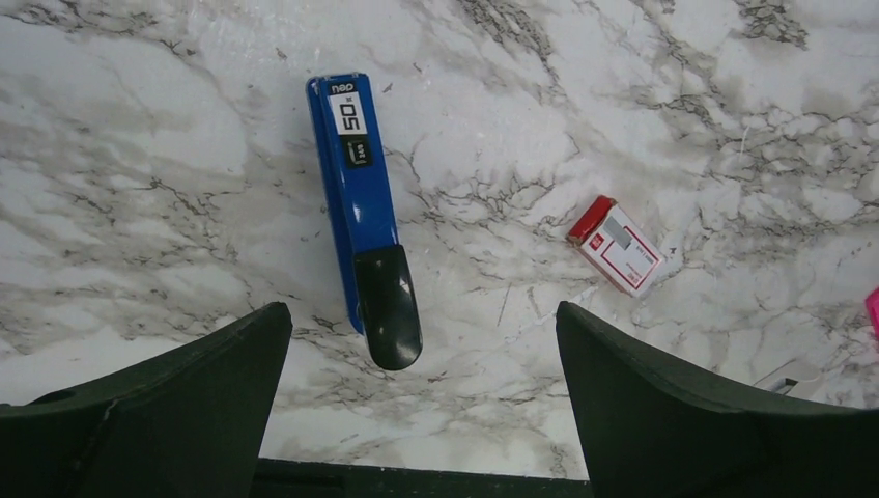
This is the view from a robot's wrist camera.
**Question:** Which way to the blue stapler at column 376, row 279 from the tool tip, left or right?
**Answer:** left

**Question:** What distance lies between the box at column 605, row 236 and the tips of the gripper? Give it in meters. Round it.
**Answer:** 0.19

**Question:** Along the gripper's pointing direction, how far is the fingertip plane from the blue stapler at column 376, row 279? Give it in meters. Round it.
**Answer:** 0.05

